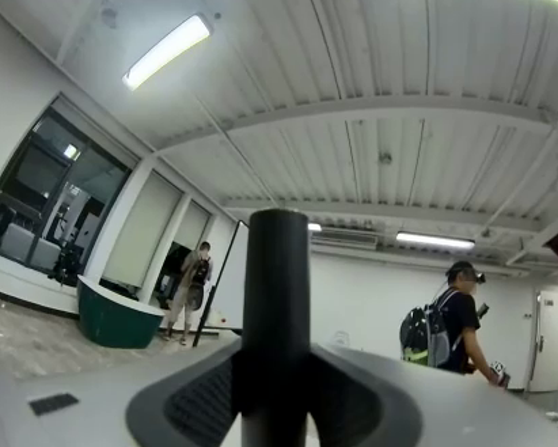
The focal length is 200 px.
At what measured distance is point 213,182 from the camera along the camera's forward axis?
3930mm

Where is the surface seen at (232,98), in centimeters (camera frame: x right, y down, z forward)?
(-49.5, -136.9, 203.9)

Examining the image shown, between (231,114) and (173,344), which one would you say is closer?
(231,114)

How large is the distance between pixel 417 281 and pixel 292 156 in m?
3.487

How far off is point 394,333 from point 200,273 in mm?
3900

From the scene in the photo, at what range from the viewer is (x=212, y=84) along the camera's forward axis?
1920 millimetres

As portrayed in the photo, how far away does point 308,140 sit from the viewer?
2339 millimetres

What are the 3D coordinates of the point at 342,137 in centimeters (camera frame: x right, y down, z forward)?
(70.4, -95.3, 214.9)

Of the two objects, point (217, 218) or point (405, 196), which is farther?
point (217, 218)

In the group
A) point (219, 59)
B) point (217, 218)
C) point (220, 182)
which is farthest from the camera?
point (217, 218)

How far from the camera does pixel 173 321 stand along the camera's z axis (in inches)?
125.55

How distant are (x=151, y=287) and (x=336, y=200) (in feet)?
11.650

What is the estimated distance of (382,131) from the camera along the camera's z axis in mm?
1896

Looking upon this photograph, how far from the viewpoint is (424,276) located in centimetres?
361.5

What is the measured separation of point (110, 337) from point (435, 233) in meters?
5.178

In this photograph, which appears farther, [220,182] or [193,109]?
[220,182]

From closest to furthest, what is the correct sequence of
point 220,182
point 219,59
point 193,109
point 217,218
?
point 219,59 < point 193,109 < point 220,182 < point 217,218

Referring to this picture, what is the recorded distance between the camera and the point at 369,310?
3768 mm

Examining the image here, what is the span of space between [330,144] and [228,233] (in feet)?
11.185

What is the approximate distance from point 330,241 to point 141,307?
3.522 metres

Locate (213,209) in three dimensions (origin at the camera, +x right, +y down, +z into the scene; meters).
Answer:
(-1.470, -0.317, 4.508)

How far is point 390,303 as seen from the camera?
12.014 feet

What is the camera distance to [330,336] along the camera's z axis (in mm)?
3822
